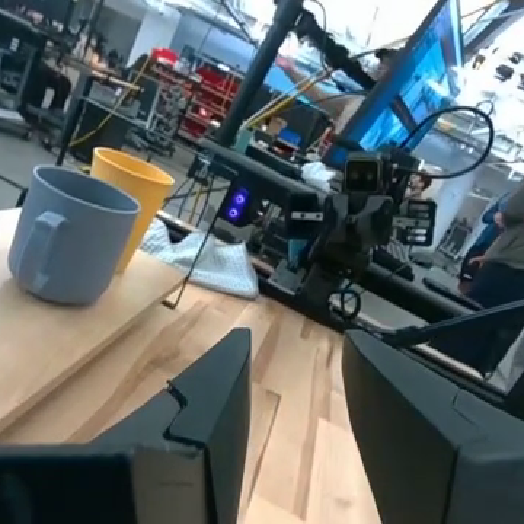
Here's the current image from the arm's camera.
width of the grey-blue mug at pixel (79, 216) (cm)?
About 7.7cm.

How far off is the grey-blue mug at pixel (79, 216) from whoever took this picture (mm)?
About 335mm.

